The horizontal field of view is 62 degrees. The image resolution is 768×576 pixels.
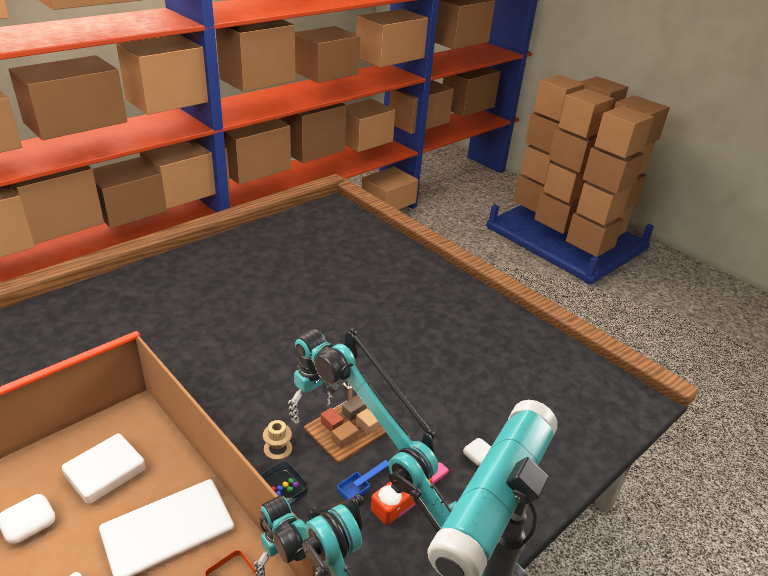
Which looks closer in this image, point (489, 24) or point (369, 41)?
point (369, 41)

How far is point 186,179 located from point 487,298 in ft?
6.587

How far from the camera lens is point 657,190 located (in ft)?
17.202

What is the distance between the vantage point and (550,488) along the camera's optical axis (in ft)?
7.702

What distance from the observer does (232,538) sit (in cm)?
209.2

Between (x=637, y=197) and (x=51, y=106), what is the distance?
3.926m

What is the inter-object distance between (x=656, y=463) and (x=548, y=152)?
8.109 ft

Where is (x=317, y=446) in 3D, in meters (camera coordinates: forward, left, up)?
(2.433, 0.251, -0.598)

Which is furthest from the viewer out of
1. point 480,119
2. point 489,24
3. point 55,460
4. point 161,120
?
point 480,119

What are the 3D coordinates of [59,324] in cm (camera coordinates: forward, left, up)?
(289.4, 145.6, -16.4)

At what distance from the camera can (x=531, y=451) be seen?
1101 millimetres

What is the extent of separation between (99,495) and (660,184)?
466.5 centimetres

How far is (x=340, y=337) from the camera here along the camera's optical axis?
2948mm

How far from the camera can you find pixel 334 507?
1378 mm

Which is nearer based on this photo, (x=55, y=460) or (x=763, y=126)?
(x=55, y=460)

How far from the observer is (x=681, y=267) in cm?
508.5

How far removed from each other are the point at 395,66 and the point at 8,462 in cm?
393.2

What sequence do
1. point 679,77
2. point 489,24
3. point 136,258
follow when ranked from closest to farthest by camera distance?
1. point 136,258
2. point 679,77
3. point 489,24

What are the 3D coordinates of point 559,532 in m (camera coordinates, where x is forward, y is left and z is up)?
(2.225, -0.605, -0.843)

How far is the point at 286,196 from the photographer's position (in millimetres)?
3824

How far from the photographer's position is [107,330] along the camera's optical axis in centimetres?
288.3

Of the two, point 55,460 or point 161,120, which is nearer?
point 55,460

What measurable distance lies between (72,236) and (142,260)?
2.919 ft
